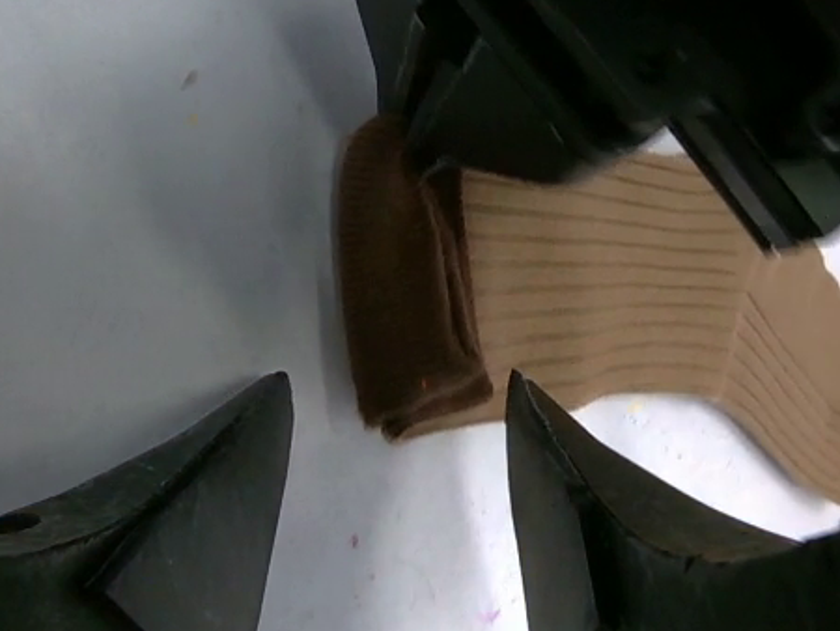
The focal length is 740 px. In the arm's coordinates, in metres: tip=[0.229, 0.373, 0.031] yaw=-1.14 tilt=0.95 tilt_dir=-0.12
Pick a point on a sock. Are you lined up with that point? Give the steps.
Sock: pixel (620, 280)
Going straight down, the gripper lands at: (371, 386)
Error right in the image ≈ 0.092 m
Error up in the image ≈ 0.017 m
Image right, in the arm's axes = (cos(yaw), sin(yaw)) = (cos(-1.14), sin(-1.14)) = (0.418, -0.909)
Image up, in the arm's axes = (-sin(yaw), cos(yaw)) = (0.909, 0.418)
Move = error right × image right + error up × image up = 0.092 × (0.418, -0.909) + 0.017 × (0.909, 0.418) = (0.054, -0.077) m
Goal = tip + move = (0.229, 0.373) + (0.054, -0.077) = (0.283, 0.296) m
Length of the move = √(0.054² + (-0.077)²) = 0.094 m
Lined up (within 0.02 m)? 0.094 ≥ 0.02, so no
